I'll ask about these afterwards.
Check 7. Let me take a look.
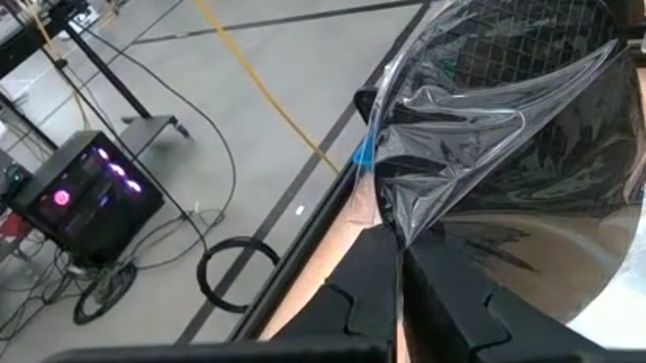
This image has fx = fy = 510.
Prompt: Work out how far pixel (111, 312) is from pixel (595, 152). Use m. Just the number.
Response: 2.3

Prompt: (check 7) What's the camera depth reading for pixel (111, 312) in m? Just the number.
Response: 2.2

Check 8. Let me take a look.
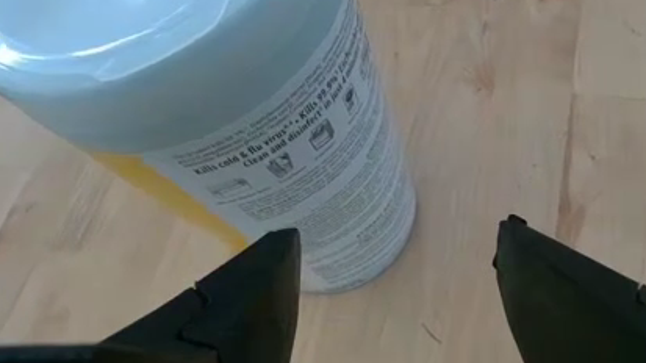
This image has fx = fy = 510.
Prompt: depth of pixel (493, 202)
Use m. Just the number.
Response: 0.3

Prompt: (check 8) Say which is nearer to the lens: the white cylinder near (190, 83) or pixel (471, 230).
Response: white cylinder near (190, 83)

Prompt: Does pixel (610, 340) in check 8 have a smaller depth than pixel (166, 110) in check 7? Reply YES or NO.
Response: YES

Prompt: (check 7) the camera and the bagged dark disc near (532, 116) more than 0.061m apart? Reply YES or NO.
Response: YES

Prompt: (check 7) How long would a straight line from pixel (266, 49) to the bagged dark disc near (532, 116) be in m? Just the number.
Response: 3.4

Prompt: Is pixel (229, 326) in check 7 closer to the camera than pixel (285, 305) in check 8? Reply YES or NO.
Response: NO

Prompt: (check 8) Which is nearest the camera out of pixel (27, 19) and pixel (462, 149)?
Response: pixel (27, 19)

